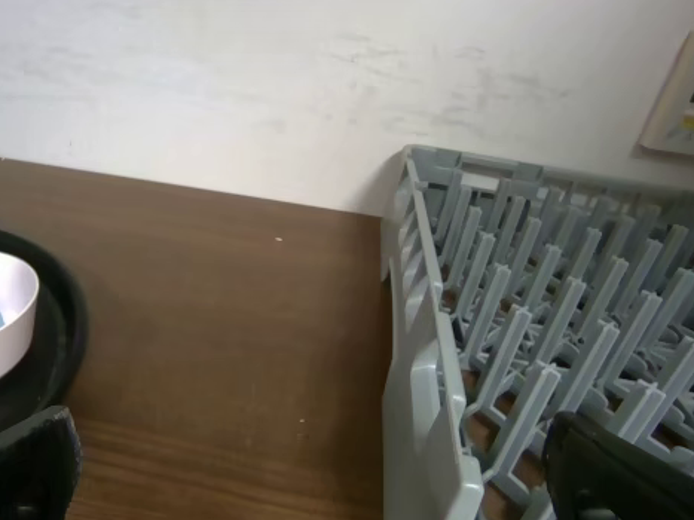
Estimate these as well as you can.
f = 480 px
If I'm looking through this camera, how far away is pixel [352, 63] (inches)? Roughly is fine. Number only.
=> 21
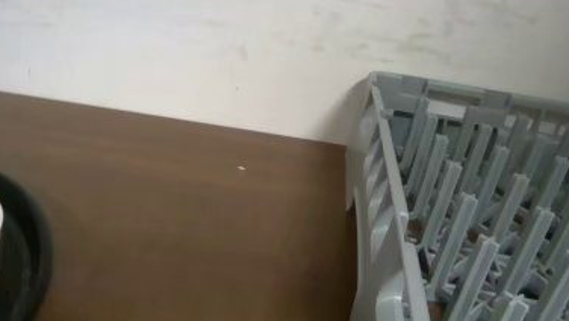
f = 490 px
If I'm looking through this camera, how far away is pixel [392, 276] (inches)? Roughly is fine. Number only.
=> 10
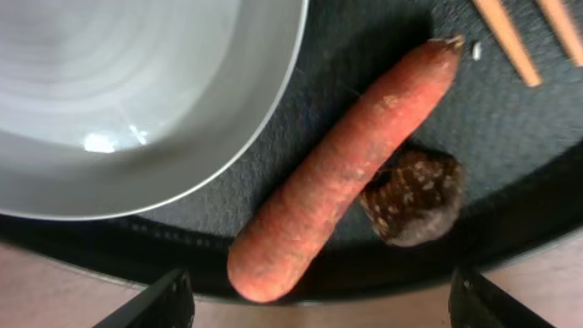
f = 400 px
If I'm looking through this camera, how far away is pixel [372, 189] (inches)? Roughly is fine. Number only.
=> 6
